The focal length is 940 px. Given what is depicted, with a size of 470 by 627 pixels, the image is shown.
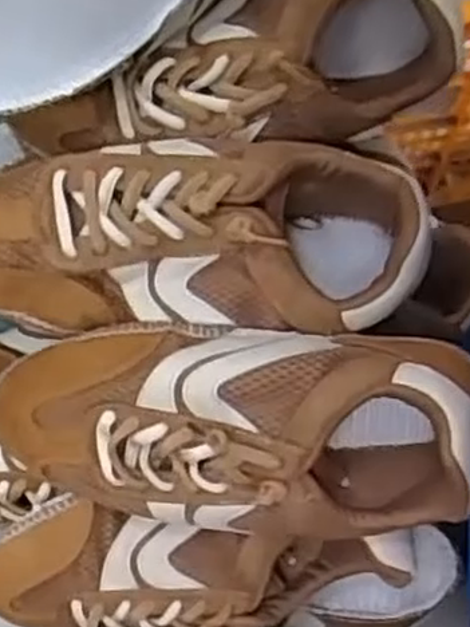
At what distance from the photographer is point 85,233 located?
1.402 ft

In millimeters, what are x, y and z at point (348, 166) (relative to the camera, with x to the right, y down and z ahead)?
(52, -66, 438)

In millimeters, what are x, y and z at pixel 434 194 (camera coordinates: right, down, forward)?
(241, -141, 1154)

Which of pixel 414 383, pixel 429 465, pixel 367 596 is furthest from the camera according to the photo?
pixel 367 596

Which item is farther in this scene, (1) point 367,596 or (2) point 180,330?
(1) point 367,596

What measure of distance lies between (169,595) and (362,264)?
0.623 feet

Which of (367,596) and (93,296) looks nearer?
(93,296)

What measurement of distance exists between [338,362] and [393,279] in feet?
0.17

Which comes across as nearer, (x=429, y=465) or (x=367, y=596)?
(x=429, y=465)

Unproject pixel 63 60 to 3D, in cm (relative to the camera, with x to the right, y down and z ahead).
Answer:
(-7.4, -10.8, 42.5)

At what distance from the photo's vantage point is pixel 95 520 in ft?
1.48

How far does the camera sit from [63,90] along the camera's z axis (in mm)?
426

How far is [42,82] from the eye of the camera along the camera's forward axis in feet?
1.39

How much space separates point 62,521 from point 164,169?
6.98 inches

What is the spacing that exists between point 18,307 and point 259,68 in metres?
0.16

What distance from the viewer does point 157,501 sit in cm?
42.5

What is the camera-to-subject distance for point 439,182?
1136 millimetres

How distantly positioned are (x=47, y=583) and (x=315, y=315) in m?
0.19

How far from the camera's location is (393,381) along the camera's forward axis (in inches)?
15.23

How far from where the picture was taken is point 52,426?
1.385 ft

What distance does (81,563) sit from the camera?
1.494ft

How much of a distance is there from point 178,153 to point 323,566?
0.22 metres

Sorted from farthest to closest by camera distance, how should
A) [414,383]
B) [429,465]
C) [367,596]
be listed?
[367,596]
[429,465]
[414,383]
